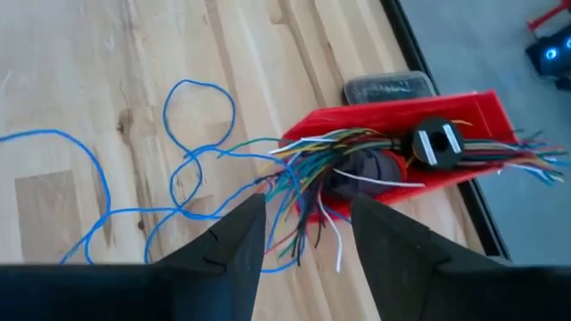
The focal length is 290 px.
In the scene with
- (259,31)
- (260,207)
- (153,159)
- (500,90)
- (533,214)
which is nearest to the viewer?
(260,207)

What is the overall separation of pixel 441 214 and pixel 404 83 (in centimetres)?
20.3

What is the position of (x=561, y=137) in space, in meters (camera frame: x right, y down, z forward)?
(1.941, -0.143, 2.000)

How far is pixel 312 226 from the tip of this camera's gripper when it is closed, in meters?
0.254

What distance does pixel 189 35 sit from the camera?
36.4cm

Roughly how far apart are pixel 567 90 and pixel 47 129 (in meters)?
3.116

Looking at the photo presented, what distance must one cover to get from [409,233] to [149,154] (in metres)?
0.296

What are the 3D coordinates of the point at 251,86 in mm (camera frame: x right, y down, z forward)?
(-44, -94, 375)

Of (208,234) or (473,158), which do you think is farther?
(473,158)

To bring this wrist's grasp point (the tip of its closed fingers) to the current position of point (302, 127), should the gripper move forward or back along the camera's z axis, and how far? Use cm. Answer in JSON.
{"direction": "forward", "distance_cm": 18.4}

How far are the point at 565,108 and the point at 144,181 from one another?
2.902 metres

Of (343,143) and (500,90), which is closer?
(343,143)

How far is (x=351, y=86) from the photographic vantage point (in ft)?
1.320

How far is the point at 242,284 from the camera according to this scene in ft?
0.224

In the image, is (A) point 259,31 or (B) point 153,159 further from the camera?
(A) point 259,31

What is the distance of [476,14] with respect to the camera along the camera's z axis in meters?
2.063

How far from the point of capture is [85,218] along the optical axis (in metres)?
0.273

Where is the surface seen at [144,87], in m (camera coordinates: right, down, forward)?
(-0.160, -0.080, 0.327)

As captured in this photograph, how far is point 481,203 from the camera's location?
44.4 cm

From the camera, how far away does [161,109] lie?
32.7 cm

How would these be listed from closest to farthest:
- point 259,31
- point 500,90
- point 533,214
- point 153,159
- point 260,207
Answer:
point 260,207
point 153,159
point 259,31
point 533,214
point 500,90

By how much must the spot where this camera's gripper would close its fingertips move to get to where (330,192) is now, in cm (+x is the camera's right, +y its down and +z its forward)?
(3.9, 1.8, 20.2)

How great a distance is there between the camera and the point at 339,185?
0.314 metres

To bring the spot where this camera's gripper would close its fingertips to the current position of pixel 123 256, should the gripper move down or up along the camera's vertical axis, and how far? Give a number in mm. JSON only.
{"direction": "down", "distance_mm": 76}

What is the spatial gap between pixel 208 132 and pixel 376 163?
0.197 metres

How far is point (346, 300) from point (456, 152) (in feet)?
0.744

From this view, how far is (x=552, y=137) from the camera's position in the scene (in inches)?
77.46
